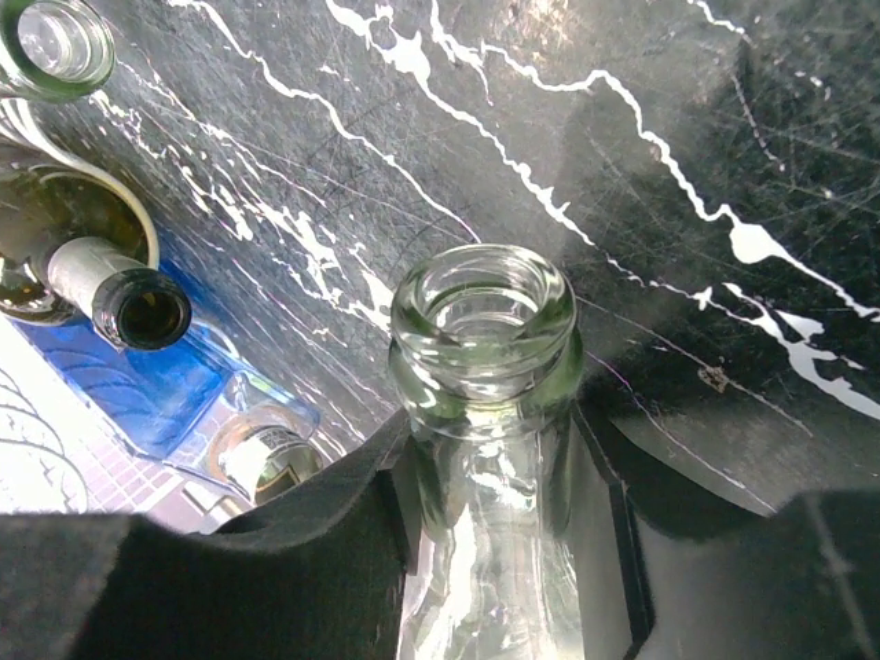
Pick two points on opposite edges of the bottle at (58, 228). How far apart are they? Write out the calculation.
True span ≈ 7.0 cm
Edge pixels: (34, 322), (74, 170)
Apparent span = √((74 − 34)² + (322 − 170)²) = 157 px
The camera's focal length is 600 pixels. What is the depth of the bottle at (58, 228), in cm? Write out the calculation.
Depth = focal length × true span ÷ apparent span = 600 × 7.0 ÷ 157 = 26.8 cm
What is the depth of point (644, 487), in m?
0.09
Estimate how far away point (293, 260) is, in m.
0.22
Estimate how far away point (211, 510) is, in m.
0.58
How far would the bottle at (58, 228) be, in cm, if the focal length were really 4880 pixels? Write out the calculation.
Depth = focal length × true span ÷ apparent span = 4880 × 7.0 ÷ 157 = 217.6 cm
